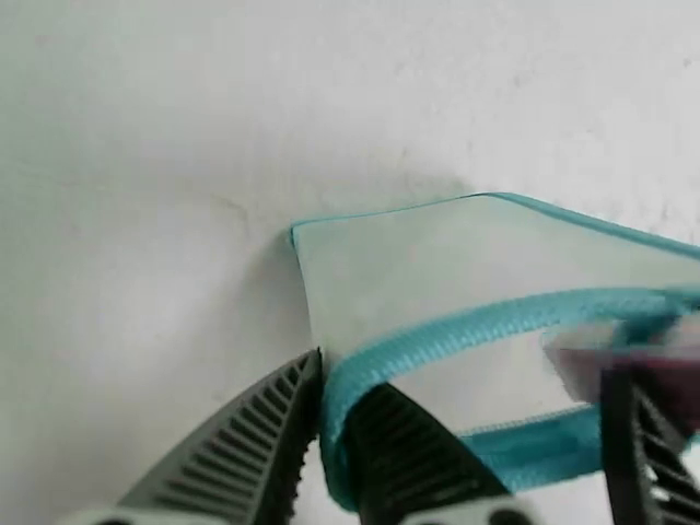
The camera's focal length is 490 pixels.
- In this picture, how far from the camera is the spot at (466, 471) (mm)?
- 89 mm
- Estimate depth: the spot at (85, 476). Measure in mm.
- 292 mm
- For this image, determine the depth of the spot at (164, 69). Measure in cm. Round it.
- 31 cm
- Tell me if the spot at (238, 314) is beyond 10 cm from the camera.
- yep
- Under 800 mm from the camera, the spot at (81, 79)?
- yep
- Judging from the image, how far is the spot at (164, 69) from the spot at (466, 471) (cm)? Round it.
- 31 cm
